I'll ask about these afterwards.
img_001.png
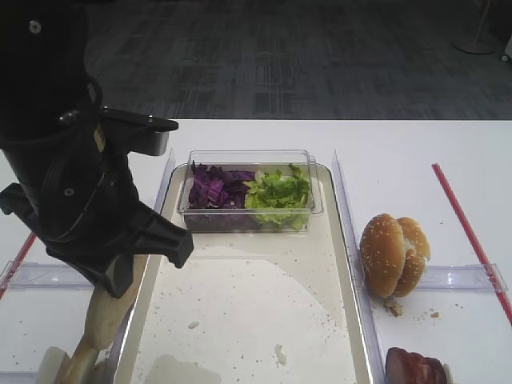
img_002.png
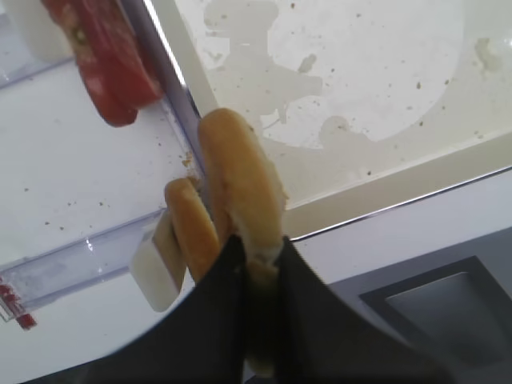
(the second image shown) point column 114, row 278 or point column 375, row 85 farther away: Point column 114, row 278.
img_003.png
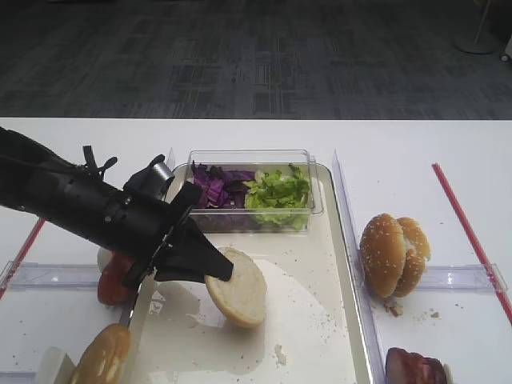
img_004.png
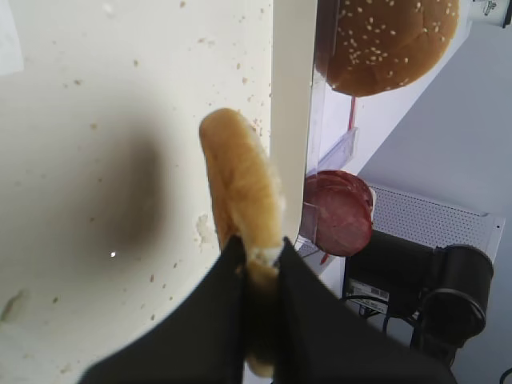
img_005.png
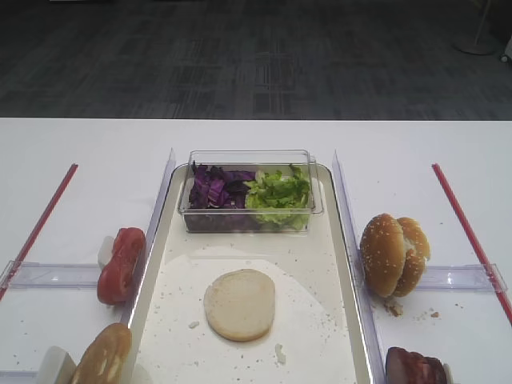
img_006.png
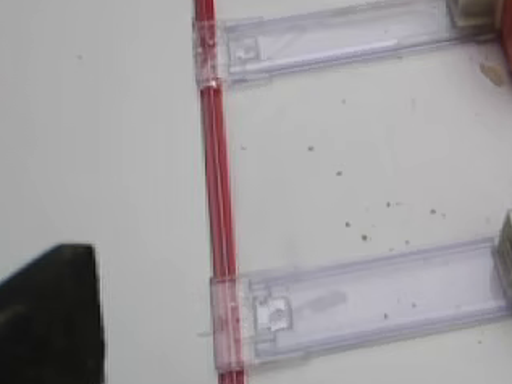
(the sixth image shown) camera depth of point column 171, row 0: 16.8 inches.
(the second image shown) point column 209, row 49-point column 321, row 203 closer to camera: Point column 209, row 49.
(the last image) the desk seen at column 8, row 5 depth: 17.4 inches.
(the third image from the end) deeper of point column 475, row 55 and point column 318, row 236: Point column 475, row 55.
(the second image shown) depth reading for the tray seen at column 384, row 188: 9.7 inches.
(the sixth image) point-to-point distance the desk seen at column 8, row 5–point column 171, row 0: 3.5 inches.
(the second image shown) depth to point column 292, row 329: 2.7 inches.
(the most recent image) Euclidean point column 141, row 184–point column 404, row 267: 5.1 inches.
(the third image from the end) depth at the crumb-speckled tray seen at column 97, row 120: 5.5 inches.
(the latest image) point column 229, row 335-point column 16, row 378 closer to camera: Point column 16, row 378.
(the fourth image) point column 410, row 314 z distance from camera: 18.4 inches.
